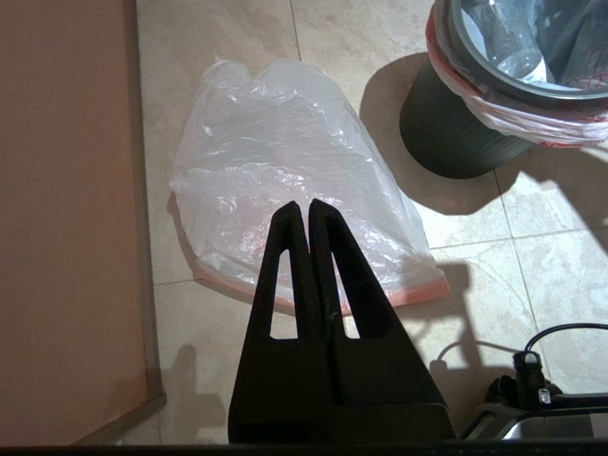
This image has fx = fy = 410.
Input: please estimate depth for the spot at pixel (435, 292)
Answer in millimeters. No need to be exact. Say it as you would aloud.
Output: Six hundred forty-one millimetres
Input: Can you tell how far the black bin near (446, 139) is from the camera (millimeters)? No need to be exact. Say it as you would aloud.
Output: Six hundred thirty-five millimetres
Input: How far back from the lens is the new bag near (275, 158) (millimeters)? No need to be exact. Say it as you would aloud.
Output: Five hundred sixty-one millimetres
Input: I'm trying to tell which is farther from the camera, the spot at pixel (166, 159) or the spot at pixel (246, 92).
Output: The spot at pixel (166, 159)
Input: Who's farther from the camera here, the spot at pixel (209, 94) or the spot at pixel (73, 158)?
Output: The spot at pixel (209, 94)
